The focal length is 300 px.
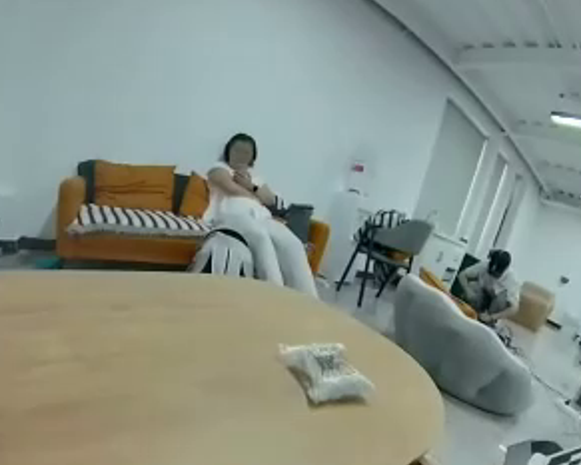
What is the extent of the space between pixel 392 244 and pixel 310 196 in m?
0.907

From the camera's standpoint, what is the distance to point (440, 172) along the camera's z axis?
400.4cm

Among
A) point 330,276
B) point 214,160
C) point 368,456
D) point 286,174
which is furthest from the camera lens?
point 330,276

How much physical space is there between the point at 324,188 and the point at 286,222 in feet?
2.648

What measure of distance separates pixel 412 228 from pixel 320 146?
1.109 m

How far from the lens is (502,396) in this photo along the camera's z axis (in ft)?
3.913

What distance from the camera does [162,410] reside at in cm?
20.3

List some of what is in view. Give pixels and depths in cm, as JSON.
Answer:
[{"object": "person", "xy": [242, 194], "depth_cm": 212.7}, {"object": "orange sofa", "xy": [146, 214], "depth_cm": 175.0}]

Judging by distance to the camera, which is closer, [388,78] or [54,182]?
[54,182]

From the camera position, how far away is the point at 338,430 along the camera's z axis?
240 millimetres

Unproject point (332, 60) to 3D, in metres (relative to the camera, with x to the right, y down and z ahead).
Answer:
(0.380, -1.545, 2.725)

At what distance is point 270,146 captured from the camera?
2588 mm

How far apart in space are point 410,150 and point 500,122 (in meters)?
2.039

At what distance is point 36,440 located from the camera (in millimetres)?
130

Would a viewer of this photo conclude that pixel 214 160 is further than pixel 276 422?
Yes

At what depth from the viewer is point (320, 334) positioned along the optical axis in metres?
0.465

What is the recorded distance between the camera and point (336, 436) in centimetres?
23.1

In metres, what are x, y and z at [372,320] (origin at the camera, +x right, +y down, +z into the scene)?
(0.636, 0.644, 2.216)
